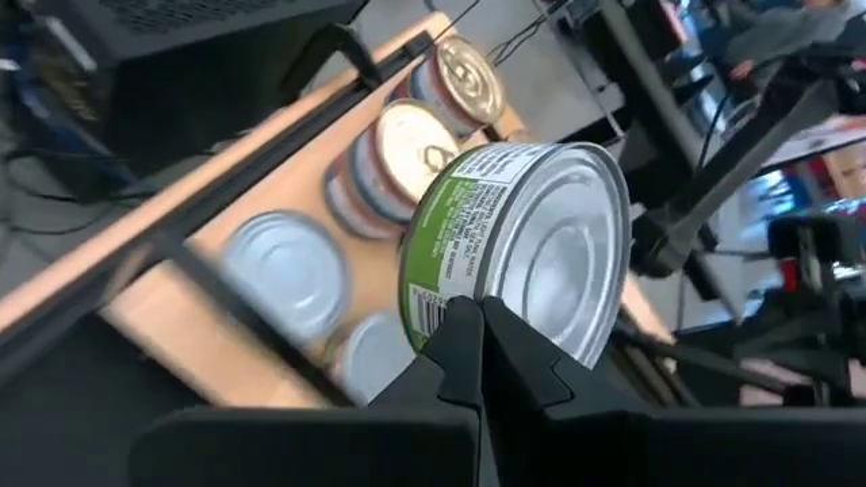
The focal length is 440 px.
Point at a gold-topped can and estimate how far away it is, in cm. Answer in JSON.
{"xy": [452, 81], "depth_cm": 36.1}
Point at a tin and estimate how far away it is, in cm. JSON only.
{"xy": [543, 268], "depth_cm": 13.4}
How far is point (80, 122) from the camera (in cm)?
72.6
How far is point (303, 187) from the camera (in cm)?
33.5
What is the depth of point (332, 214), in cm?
34.5
